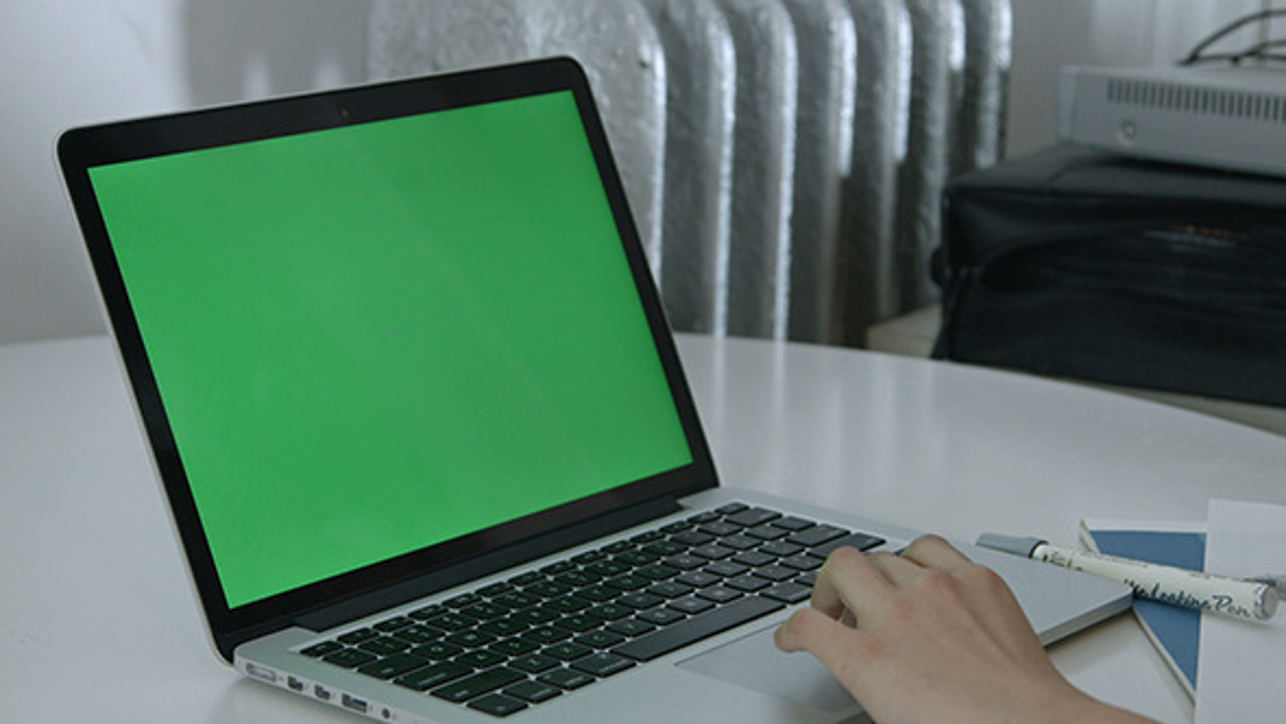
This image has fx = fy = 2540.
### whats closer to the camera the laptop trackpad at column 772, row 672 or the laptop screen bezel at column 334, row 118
the laptop trackpad

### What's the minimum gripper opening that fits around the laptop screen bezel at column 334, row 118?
approximately 24.9cm

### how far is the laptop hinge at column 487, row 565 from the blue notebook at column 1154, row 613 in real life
approximately 25.8cm

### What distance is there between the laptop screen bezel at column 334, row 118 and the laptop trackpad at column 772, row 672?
approximately 30.7cm

